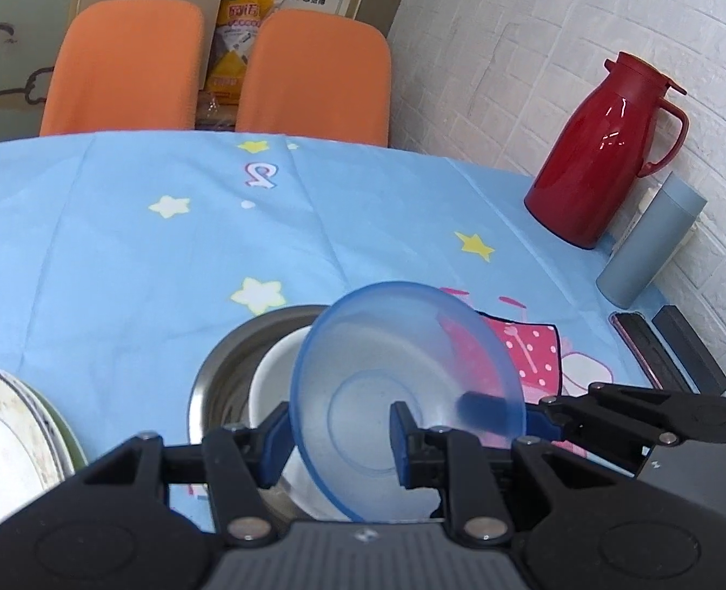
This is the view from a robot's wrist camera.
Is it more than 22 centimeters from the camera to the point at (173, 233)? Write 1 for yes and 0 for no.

1

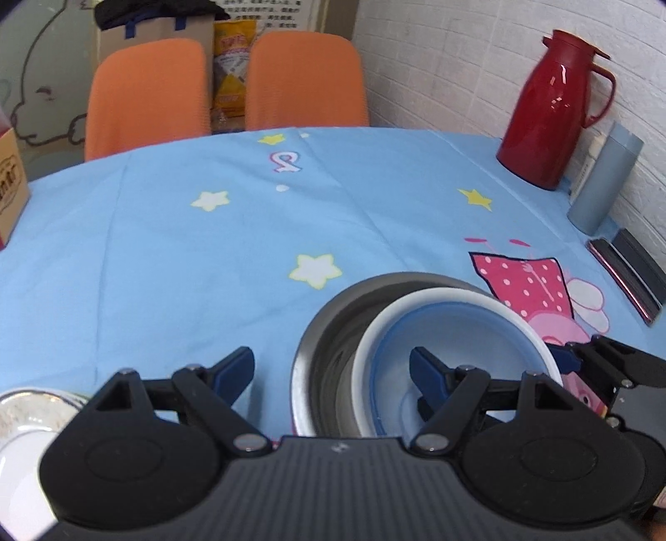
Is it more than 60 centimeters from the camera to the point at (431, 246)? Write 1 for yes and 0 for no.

0

